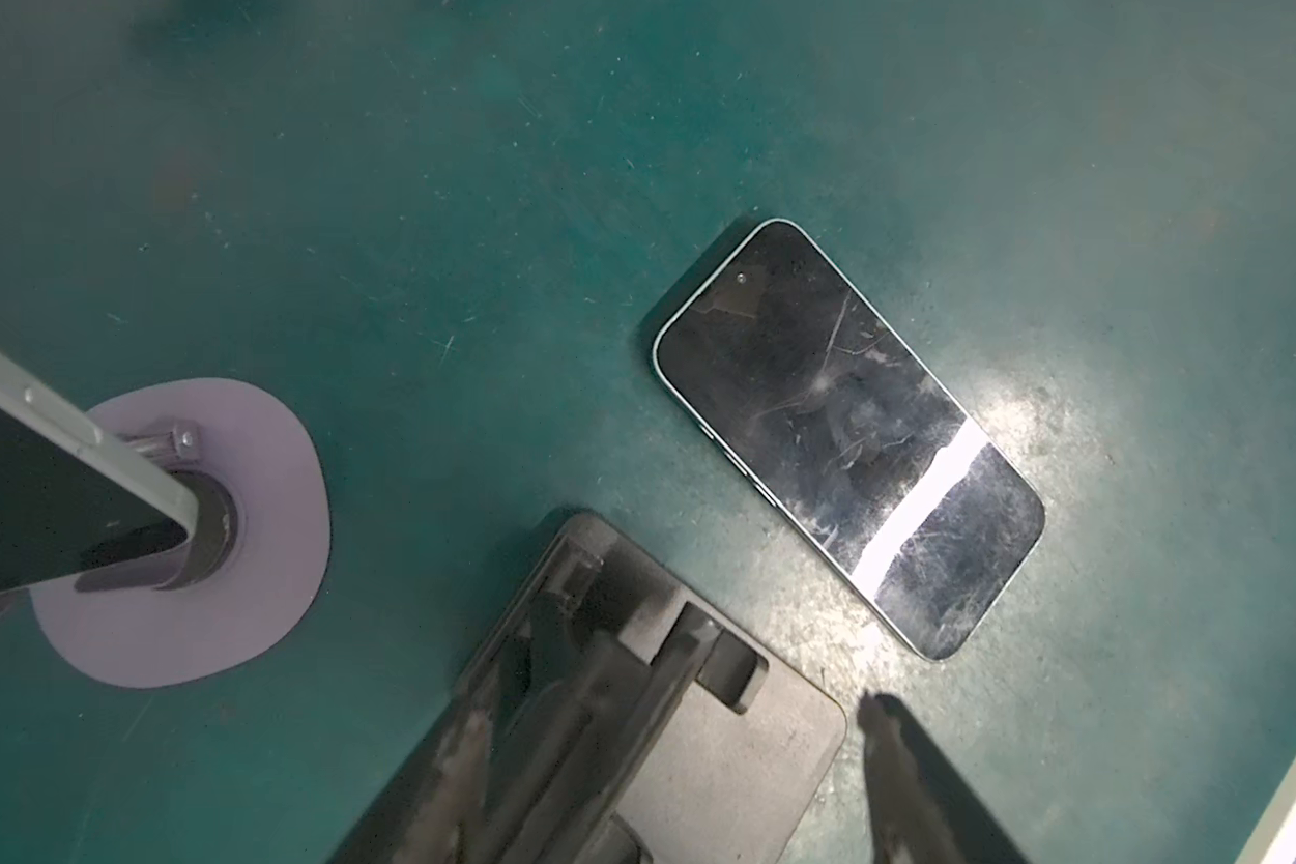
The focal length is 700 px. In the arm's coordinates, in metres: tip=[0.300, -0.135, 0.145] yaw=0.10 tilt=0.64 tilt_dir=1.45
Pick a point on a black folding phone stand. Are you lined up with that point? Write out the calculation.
Black folding phone stand: pixel (723, 781)
Going straight down, the gripper lands at: (645, 689)
Offset right in the image ≈ 0.040 m
Offset up in the image ≈ -0.061 m
Image right, in the arm's axes = (cos(yaw), sin(yaw)) = (cos(0.10), sin(0.10)) = (0.995, 0.100)
Image up, in the arm's axes = (-sin(yaw), cos(yaw)) = (-0.100, 0.995)
Move = offset right × image right + offset up × image up = 0.040 × (0.995, 0.100) + (-0.061) × (-0.100, 0.995) = (0.046, -0.057) m
New position = tip + move = (0.300, -0.135) + (0.046, -0.057) = (0.346, -0.192) m
Distance to move = √(0.046² + (-0.057)²) = 0.073 m
Lined up (within 0.02 m)? 0.073 ≥ 0.02, so no
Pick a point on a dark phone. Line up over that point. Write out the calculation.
Dark phone: pixel (845, 435)
Going straight down, the gripper lands at: (645, 689)
Offset right in the image ≈ 0.084 m
Offset up in the image ≈ 0.043 m
Image right, in the arm's axes = (cos(yaw), sin(yaw)) = (cos(0.10), sin(0.10)) = (0.995, 0.100)
Image up, in the arm's axes = (-sin(yaw), cos(yaw)) = (-0.100, 0.995)
Move = offset right × image right + offset up × image up = 0.084 × (0.995, 0.100) + 0.043 × (-0.100, 0.995) = (0.079, 0.051) m
New position = tip + move = (0.300, -0.135) + (0.079, 0.051) = (0.379, -0.084) m
Distance to move = √(0.079² + 0.051²) = 0.094 m
Lined up before the move (within 0.02 m)? 0.094 ≥ 0.02, so no
